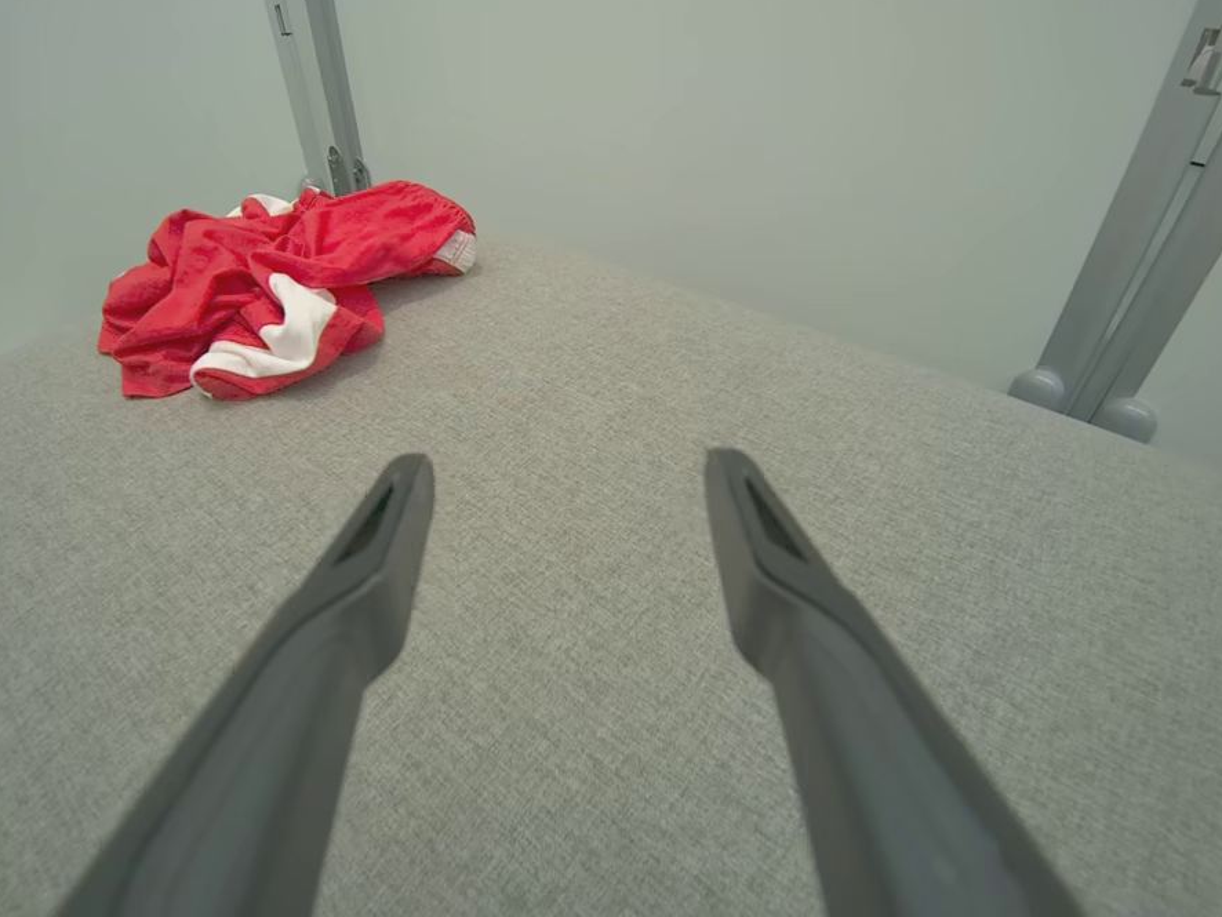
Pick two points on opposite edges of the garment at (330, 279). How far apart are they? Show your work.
Actual span: about 22.5 cm
Endpoints: (102, 327), (474, 250)
Span in pixels = sqrt((474 - 102)^2 + (327 - 250)^2) = 380 px
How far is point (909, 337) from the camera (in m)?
0.636
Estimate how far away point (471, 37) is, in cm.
83.0
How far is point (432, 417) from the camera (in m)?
0.319
